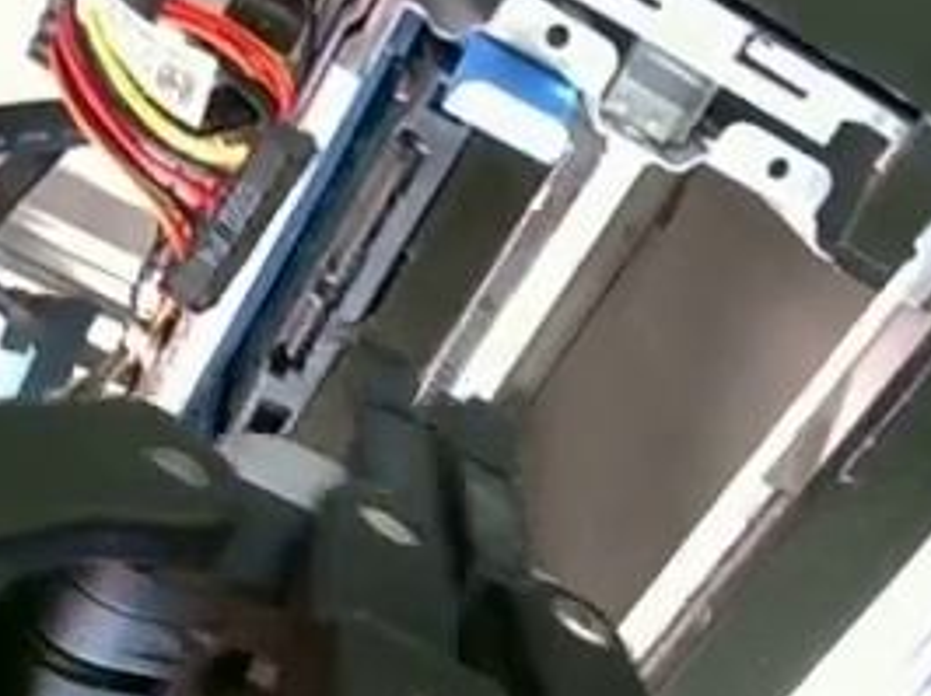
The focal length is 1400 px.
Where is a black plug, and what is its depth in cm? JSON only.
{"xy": [225, 225], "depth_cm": 16.4}
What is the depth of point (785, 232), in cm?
26.3
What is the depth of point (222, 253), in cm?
16.5
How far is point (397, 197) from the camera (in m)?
0.196
